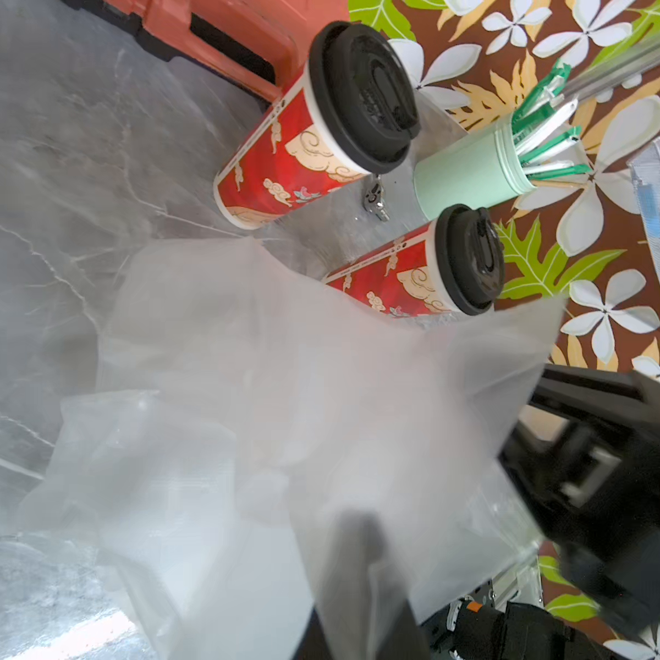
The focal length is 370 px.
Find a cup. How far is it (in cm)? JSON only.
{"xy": [339, 129], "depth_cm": 22.1}
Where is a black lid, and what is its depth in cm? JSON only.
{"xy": [361, 83], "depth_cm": 21.9}
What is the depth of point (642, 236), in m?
0.619
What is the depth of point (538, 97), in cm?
46.3
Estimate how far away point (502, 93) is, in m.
0.701
